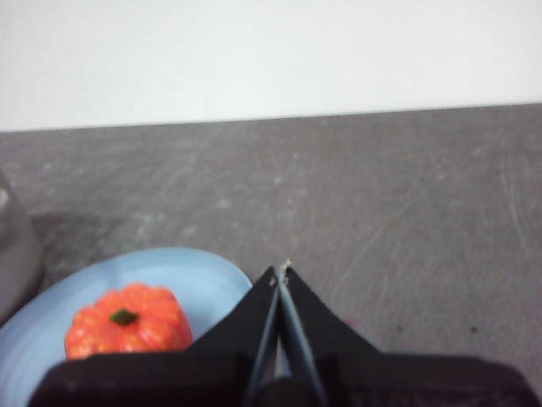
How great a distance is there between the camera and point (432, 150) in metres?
0.563

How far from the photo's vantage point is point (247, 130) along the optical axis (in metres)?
0.728

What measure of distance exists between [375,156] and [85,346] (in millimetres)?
447

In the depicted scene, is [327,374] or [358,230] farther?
[358,230]

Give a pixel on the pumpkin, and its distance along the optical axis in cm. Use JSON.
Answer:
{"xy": [127, 322], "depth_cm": 25.5}

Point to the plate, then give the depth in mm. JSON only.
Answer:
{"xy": [48, 329], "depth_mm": 329}

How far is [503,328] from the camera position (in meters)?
0.287

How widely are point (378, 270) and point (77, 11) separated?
0.735 metres

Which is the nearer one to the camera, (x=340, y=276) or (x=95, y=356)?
(x=95, y=356)

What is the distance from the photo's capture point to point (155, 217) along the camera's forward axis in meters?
0.484

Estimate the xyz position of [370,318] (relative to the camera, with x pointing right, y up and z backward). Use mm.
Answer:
(79, -91, -309)

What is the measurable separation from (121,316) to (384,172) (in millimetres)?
381

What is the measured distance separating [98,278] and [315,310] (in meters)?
0.319

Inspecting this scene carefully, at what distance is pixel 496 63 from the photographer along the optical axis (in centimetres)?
67.1

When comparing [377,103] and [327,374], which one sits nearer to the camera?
[327,374]

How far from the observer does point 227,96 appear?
2.566 feet

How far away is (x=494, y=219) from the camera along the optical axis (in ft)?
1.320

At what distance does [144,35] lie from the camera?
0.747 meters

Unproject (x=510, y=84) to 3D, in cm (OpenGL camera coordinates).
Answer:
(42.3, 21.0, -68.5)
